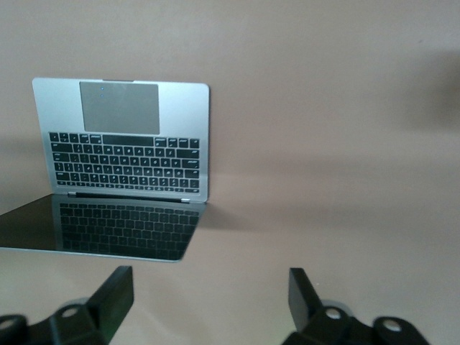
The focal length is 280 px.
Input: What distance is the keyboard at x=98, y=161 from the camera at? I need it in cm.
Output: Looks like 50.3 cm.
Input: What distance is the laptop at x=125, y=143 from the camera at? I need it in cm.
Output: Looks like 49.0 cm.
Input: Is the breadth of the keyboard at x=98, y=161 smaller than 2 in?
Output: no
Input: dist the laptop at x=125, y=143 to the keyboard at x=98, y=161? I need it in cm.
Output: Roughly 6.4 cm in a straight line.
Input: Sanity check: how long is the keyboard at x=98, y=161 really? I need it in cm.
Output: Estimated 27.0 cm.
